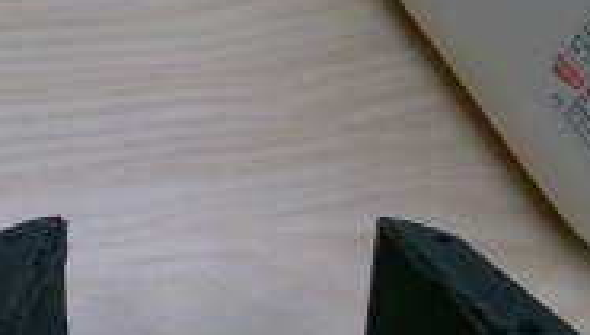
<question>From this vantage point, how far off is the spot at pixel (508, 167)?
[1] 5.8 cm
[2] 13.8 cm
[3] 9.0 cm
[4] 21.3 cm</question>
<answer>4</answer>
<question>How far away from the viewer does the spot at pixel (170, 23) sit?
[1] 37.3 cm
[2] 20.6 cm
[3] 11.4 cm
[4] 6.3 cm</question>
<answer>2</answer>
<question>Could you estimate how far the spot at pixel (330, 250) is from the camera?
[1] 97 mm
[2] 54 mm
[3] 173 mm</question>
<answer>3</answer>
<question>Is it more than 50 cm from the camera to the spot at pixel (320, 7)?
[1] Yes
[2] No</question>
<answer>2</answer>
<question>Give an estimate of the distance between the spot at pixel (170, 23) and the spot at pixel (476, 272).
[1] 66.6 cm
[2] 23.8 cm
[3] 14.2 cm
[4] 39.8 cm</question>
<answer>3</answer>
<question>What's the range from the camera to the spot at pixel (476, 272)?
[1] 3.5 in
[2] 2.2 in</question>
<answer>1</answer>
